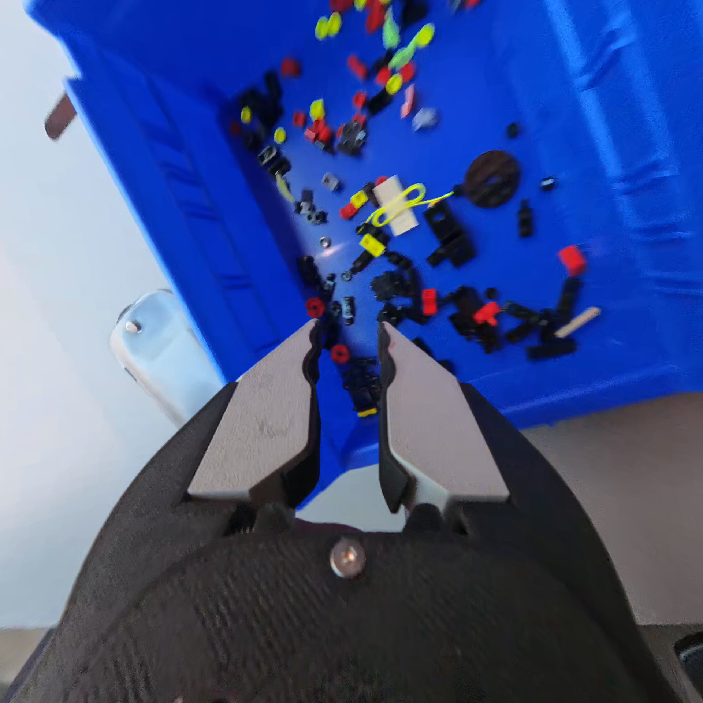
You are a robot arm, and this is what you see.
Prompt: Is the separation between pixel (441, 250) and the camera under 3.4 inches? Return JSON.
Response: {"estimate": false}

Prompt: Can you estimate how far pixel (404, 27) is from pixel (434, 62)? Measure in inches. Return JSON.
Response: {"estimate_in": 1.1}

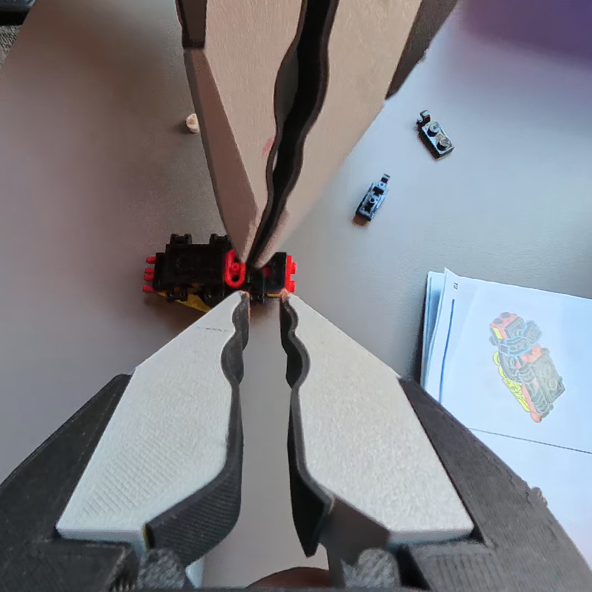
Prompt: Is the separation between pixel (430, 18) and the camera under 3.1 inches? Return JSON.
Response: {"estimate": false}

Prompt: Can you estimate how far pixel (333, 138) is from pixel (447, 270)? Measure in inches. Return JSON.
Response: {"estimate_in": 3.1}

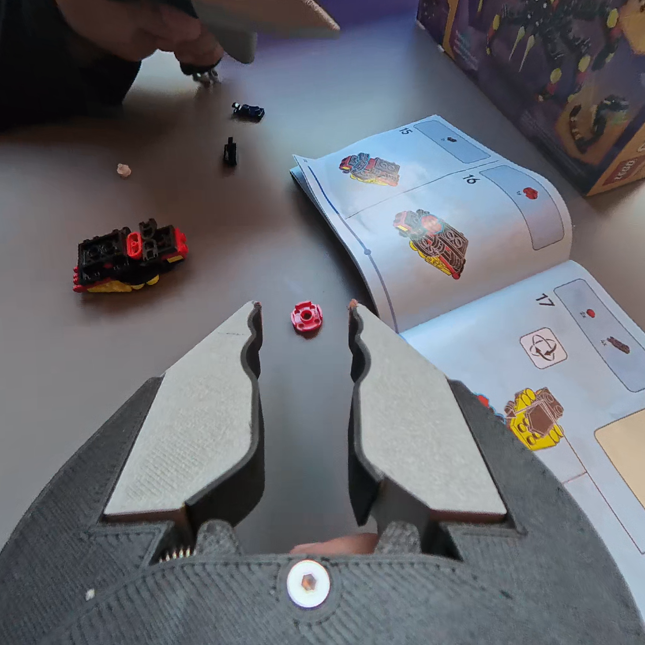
Prompt: Is the separation between pixel (622, 200) and the camera under 13 inches? Return JSON.
Response: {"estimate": true}

Prompt: Can you estimate how far pixel (640, 472) is from pixel (250, 566)? Measure in inches. Return JSON.
Response: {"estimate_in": 6.5}

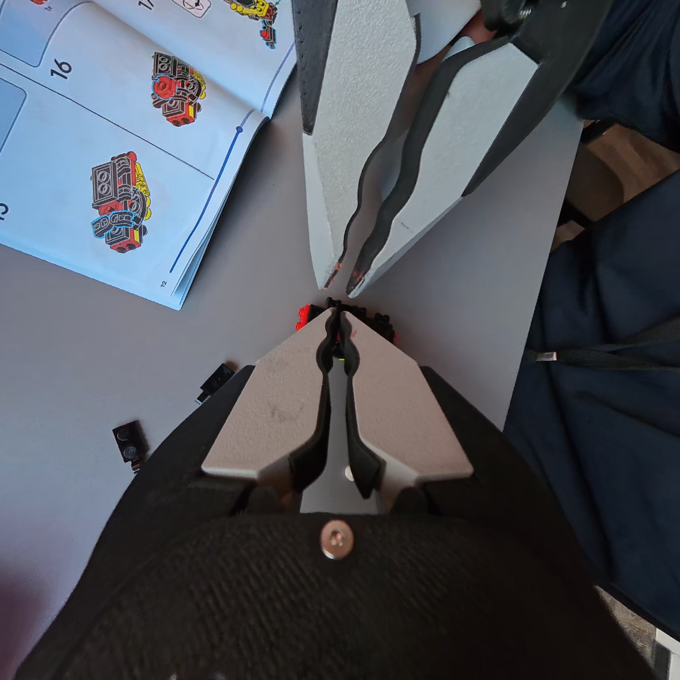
Prompt: Is the separation between pixel (491, 47) and the camera under 2 inches? Return JSON.
Response: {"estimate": false}

Prompt: Can you estimate how far pixel (476, 140) is from pixel (250, 383)? Measure in inches. Return JSON.
Response: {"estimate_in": 4.5}

